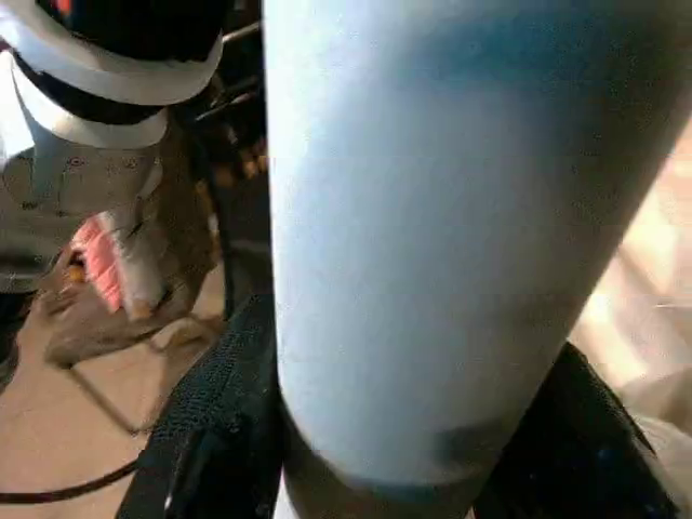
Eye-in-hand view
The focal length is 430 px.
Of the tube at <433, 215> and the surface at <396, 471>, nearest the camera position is the tube at <433, 215>.
